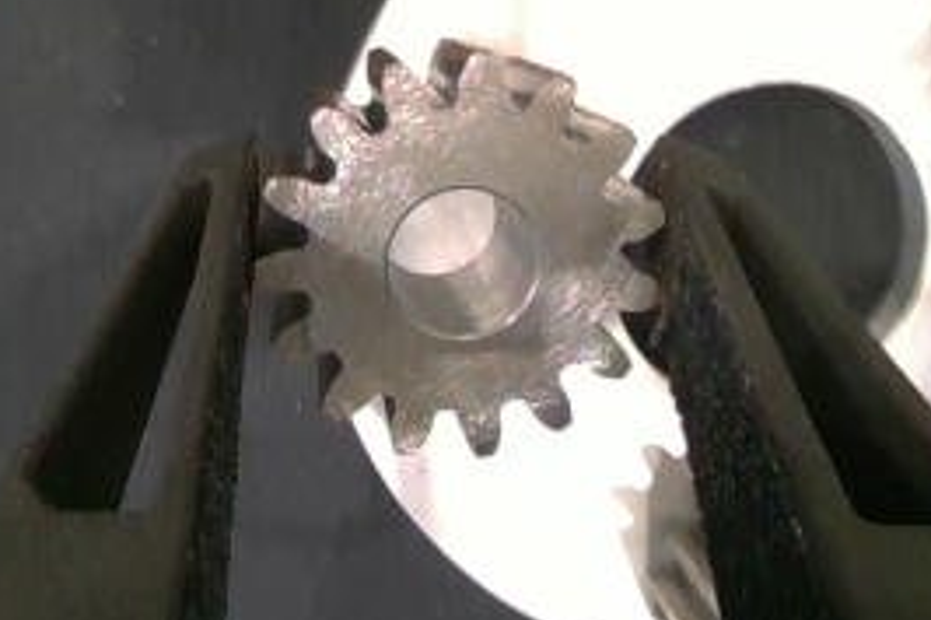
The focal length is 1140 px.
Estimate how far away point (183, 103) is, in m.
0.170
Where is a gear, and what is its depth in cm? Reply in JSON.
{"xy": [460, 267], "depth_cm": 12.0}
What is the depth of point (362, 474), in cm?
18.3
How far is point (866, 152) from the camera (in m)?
0.180
